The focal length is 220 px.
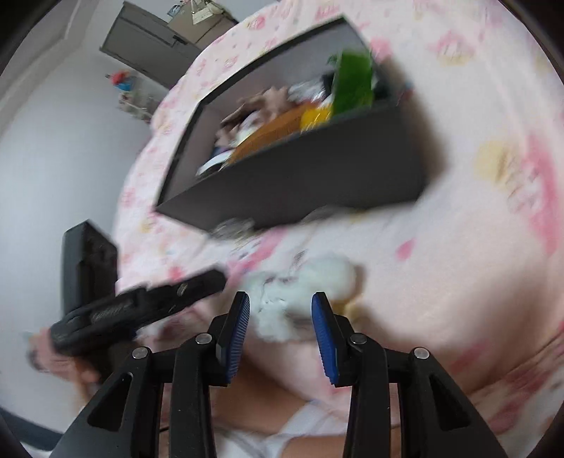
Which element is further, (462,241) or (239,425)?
(239,425)

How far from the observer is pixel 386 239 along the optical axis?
15.7 cm

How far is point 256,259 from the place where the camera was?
0.243 m

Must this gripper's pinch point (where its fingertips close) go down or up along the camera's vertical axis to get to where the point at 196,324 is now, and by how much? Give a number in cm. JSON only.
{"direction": "down", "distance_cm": 6.8}

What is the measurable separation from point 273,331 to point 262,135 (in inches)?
7.59

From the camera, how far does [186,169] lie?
11.44 inches

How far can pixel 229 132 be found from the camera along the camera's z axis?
28.2cm

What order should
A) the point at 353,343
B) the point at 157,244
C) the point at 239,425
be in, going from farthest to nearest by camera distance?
the point at 157,244 → the point at 239,425 → the point at 353,343

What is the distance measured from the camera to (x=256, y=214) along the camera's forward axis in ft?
0.665

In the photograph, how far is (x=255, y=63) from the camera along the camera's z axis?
241 millimetres

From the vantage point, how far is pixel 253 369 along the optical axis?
19.9cm

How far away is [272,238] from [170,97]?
1.169 metres

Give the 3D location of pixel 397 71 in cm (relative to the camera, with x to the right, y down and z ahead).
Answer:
(15.3, -22.0, 18.5)

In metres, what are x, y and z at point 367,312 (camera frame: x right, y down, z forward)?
(0.059, 0.048, 0.133)

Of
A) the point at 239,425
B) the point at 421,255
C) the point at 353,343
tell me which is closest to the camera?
the point at 353,343

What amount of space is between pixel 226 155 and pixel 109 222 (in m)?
2.148

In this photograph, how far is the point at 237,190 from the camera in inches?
6.58

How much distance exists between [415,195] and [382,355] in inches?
4.59

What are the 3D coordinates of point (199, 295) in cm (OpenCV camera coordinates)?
(-5.9, 4.0, 15.0)

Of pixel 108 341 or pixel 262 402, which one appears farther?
pixel 262 402

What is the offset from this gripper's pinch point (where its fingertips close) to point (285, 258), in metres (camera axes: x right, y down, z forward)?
(0.005, -0.019, 0.090)

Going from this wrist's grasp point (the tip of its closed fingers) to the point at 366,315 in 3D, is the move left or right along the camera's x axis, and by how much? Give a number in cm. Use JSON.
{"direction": "right", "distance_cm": 5.7}

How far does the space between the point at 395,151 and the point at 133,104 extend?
2.751 m

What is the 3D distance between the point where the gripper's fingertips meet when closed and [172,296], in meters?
0.074

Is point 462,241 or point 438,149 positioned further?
point 438,149

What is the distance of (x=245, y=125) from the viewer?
0.877ft

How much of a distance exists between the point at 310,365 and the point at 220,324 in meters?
0.098
